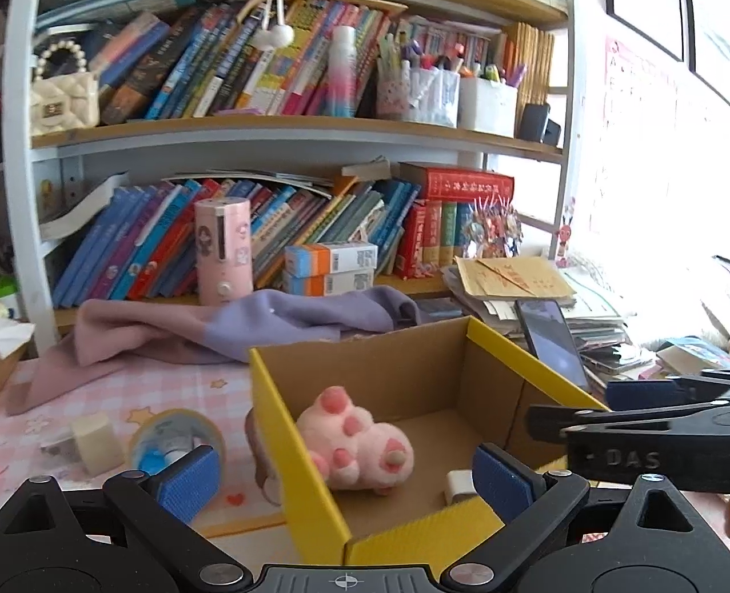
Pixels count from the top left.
1. Checking: how far is the pale cube-shaped block at (97, 442) from my camera right now in cm?
32.9 cm
2. Distance of the bookshelf at (290, 129) from the lens in cm?
61.2 cm
3. Estimate depth: the point at (621, 376). I need it in cm.
52.2 cm
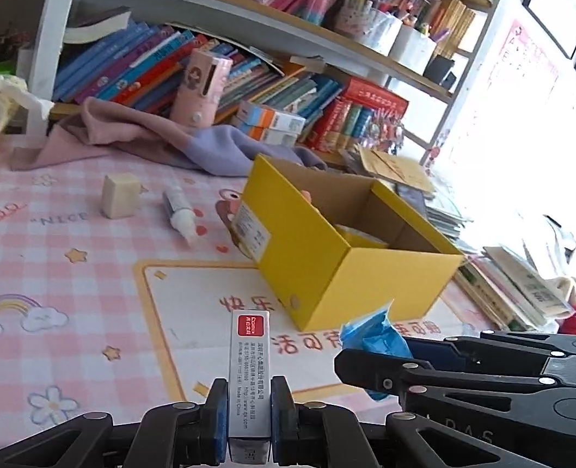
4. Checking: how far is the point at (204, 418) from my camera right now in cm?
9.6 cm
5. Distance of the small carton at (249, 376) from the lens in cm?
12.4 cm
6. Estimate depth: the point at (561, 244). I need it in cm.
198.2 cm
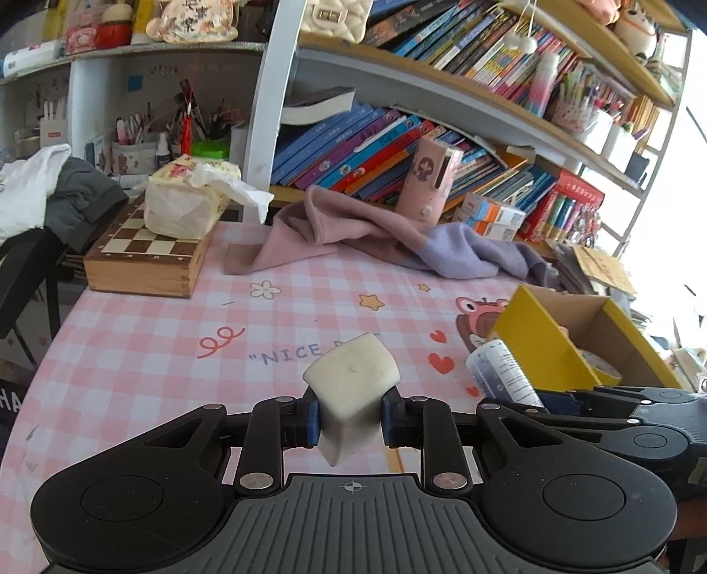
7. Checking: how far is the pink checked worktop at (146, 353) from my camera right now in cm?
28.4 cm
8. Distance of the point at (303, 126) from the lens in cm?
54.4 cm
9. Estimate depth: the pale squashy cube at (351, 389). I need it in cm.
12.0 cm
